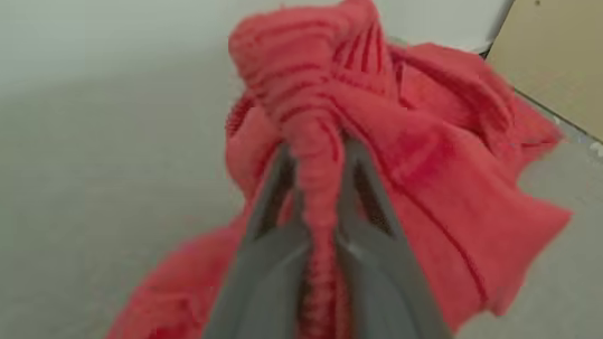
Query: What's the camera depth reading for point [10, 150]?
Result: 34.1 centimetres
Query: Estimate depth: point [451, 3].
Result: 101.4 centimetres
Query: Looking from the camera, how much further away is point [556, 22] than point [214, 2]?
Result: 59.0 centimetres
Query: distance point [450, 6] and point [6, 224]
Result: 91.1 centimetres
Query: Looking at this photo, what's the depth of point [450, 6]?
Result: 101.3 centimetres
